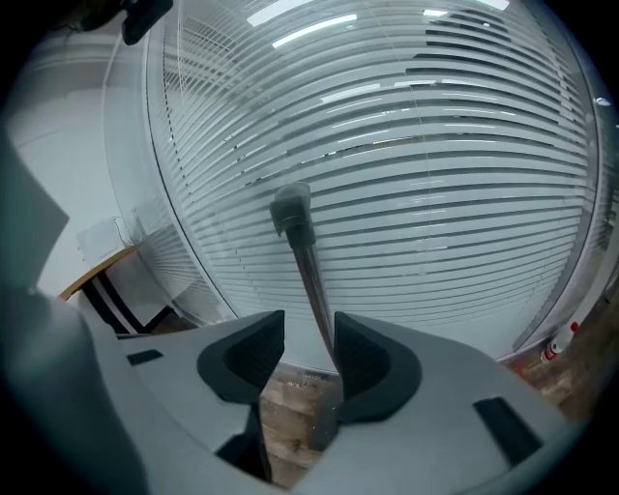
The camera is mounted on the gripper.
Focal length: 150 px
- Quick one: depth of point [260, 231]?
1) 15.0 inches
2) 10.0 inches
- 2
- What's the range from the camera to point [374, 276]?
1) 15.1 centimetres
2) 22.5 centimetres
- 2
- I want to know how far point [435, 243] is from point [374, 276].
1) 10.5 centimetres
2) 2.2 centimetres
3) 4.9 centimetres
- 1
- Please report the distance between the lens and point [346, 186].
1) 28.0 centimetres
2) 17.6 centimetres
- 2
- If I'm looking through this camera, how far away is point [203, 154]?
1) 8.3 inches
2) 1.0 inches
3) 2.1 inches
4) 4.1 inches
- 1
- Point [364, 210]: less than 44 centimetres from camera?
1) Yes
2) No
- 1
